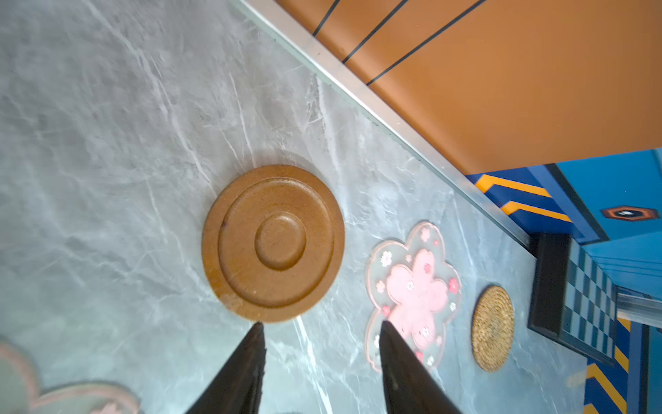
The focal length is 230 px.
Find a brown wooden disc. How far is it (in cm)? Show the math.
Location: (273, 242)
Edge pixels: (202, 243), (343, 243)
Size in the image = 343 - 202 = 141 px
Physical size ≈ 10.8 cm
Distance from the camera = focal length · physical size / size in the image = 230 · 10.8 / 141 = 17.6 cm
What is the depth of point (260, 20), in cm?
18.3
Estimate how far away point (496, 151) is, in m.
0.278
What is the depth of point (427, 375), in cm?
6.6
